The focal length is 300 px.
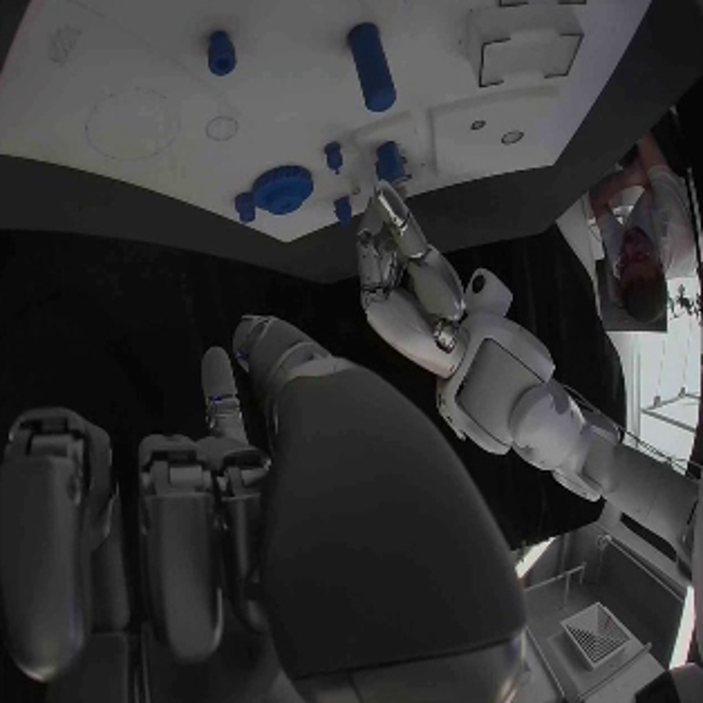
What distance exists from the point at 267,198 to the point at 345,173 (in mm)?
86

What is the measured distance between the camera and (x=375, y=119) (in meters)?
0.231

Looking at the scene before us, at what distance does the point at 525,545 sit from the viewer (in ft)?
3.884

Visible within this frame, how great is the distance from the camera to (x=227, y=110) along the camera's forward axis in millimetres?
174

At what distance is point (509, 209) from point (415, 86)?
380 millimetres

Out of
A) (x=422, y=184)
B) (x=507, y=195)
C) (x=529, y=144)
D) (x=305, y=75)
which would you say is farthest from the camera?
(x=507, y=195)

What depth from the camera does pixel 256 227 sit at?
36.9 cm

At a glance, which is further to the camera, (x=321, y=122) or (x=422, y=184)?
(x=422, y=184)

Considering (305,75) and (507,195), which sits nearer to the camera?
(305,75)

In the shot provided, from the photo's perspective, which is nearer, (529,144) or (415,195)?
(529,144)

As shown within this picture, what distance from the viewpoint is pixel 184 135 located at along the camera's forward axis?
0.581 feet

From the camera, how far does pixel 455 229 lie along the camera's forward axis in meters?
0.578

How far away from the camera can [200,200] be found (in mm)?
266

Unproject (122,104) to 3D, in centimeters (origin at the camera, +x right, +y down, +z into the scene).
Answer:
(-12.8, -12.7, 12.6)

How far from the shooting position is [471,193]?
16.43 inches

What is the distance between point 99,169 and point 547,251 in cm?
158.3

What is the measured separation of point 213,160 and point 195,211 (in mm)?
89

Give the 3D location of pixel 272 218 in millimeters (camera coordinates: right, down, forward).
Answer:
(-96, -137, 362)

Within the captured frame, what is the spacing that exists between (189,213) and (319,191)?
0.480 feet

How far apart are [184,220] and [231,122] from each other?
0.498 feet

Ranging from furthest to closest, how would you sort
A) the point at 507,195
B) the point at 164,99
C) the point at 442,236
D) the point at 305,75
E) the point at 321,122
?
1. the point at 442,236
2. the point at 507,195
3. the point at 321,122
4. the point at 305,75
5. the point at 164,99

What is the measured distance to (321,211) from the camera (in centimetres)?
38.4

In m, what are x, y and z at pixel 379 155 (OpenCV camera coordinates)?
(0.029, -0.142, 0.258)
